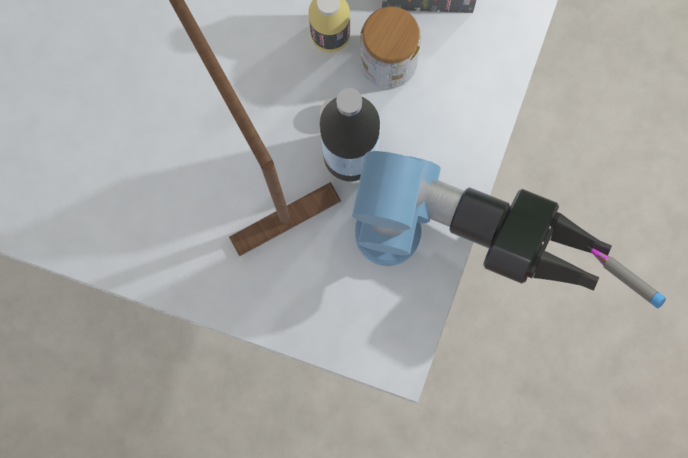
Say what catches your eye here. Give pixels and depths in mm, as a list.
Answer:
- bottle (330, 24): 1744 mm

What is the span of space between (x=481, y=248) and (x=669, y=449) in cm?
51.1

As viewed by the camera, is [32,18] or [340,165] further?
[32,18]

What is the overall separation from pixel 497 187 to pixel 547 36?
31.8 cm

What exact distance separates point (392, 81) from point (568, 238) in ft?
1.06

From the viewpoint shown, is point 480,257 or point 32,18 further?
point 480,257

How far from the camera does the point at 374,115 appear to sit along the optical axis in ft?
5.34

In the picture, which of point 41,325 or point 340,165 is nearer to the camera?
point 340,165

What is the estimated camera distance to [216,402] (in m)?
2.45

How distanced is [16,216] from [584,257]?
1.14 m

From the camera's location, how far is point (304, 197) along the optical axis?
5.920 ft

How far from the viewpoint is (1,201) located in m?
1.82

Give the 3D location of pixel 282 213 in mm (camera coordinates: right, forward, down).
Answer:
(-82, 1716, -20)

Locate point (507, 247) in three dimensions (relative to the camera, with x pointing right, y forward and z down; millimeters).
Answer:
(209, 1667, 23)

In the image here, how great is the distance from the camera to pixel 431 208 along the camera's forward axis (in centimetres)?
171.7

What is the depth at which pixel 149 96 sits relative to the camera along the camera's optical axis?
1.84 m

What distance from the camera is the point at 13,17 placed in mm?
1861

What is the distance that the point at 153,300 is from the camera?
179.6 cm
